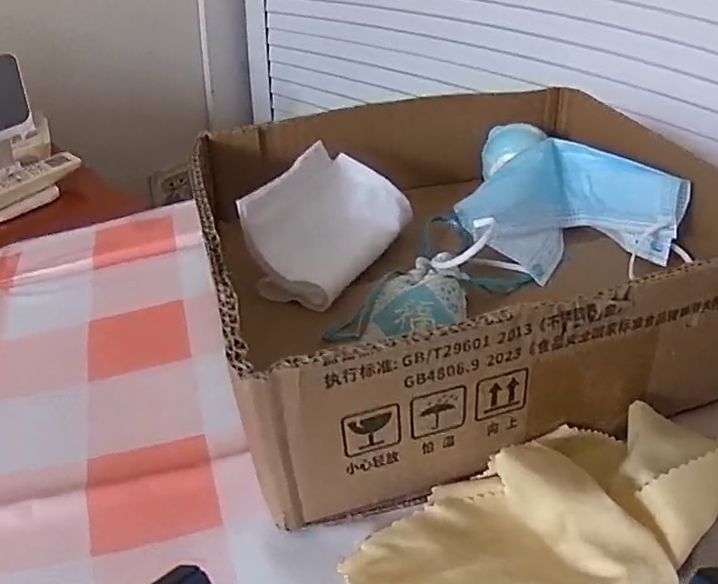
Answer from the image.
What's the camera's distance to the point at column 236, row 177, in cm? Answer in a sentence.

The depth is 44.0 centimetres.

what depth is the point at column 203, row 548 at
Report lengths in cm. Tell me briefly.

Roughly 25.9 centimetres.

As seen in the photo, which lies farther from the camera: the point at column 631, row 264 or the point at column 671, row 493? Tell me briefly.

Probably the point at column 631, row 264.

